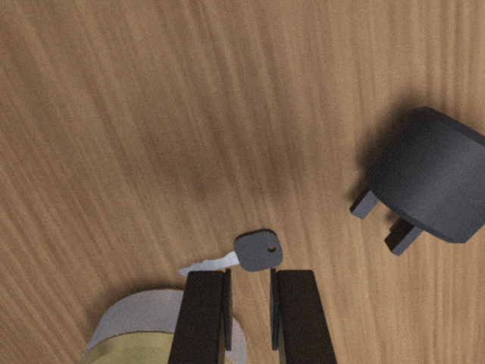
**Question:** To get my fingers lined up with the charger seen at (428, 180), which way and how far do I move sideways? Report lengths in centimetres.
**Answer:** right by 5.8

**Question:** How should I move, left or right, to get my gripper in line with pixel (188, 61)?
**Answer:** left

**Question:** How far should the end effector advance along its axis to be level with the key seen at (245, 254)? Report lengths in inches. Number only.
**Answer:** 2.0

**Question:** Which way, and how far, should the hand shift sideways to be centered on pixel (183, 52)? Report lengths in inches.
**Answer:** left by 1.0

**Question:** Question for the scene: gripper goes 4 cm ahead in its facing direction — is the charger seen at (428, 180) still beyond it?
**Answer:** No.

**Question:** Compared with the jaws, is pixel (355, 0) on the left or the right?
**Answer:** right

